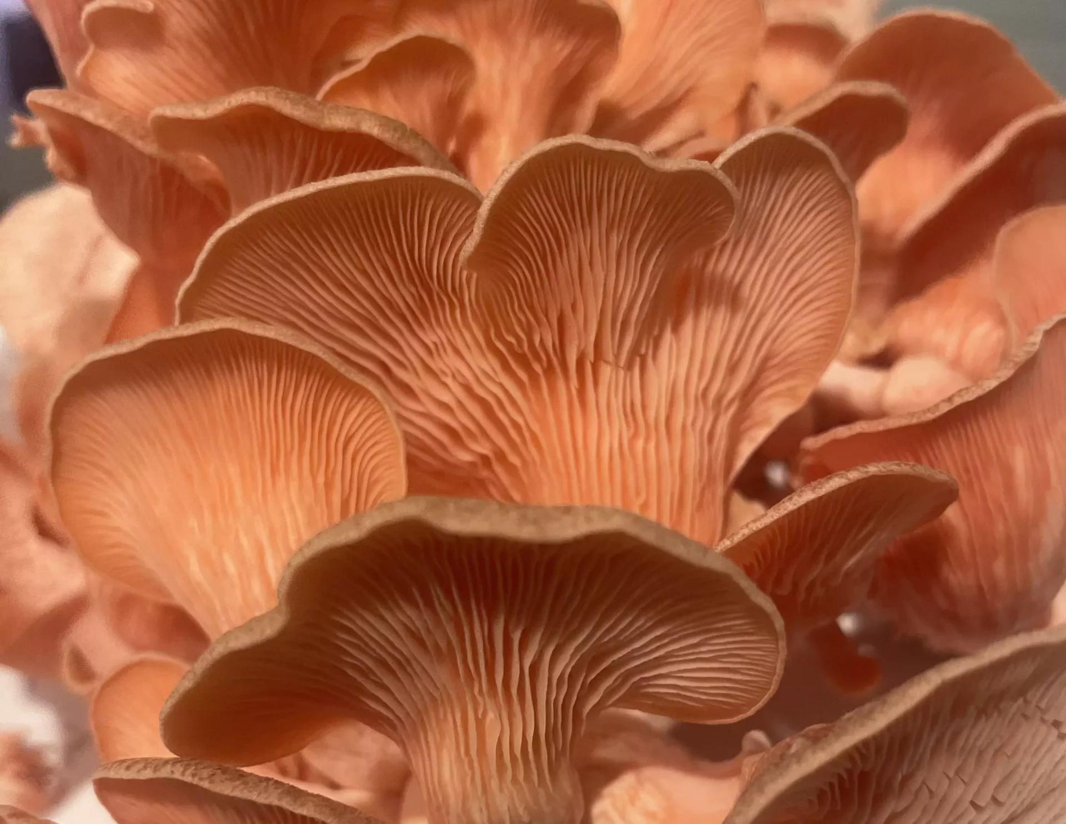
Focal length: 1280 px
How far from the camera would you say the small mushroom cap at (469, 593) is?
12.5 centimeters
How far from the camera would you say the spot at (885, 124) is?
17.4 centimeters
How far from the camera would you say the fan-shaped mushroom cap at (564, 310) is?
15.5 centimeters
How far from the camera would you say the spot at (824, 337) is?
17.4 centimeters
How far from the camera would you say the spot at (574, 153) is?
13.8 centimeters
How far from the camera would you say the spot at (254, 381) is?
14.7 centimeters
